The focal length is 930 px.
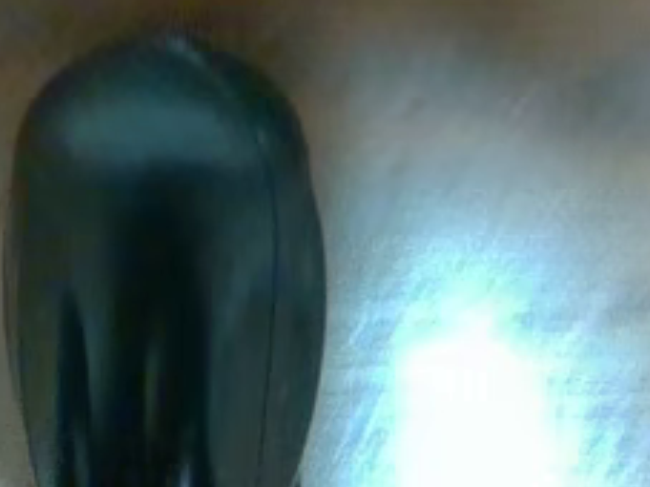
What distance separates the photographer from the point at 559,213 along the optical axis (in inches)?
3.12

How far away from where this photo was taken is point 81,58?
0.226 ft

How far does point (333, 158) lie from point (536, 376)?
2.9cm

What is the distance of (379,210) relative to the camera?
0.256 ft

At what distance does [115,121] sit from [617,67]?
37 mm

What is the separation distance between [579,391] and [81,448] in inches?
1.78

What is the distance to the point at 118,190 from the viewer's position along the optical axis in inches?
2.70

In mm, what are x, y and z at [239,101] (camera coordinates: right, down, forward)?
(-7, -10, 69)

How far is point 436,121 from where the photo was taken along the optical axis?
0.244 ft

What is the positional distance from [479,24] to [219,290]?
0.03 meters

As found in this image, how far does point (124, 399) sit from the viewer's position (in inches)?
2.82

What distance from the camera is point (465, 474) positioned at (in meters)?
0.09

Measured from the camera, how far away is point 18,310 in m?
0.07

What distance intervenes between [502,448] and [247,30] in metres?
0.05

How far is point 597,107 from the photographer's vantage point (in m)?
0.07

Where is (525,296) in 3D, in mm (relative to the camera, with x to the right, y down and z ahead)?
(17, 5, 83)

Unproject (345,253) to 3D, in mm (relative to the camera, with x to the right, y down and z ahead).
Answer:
(1, 1, 80)
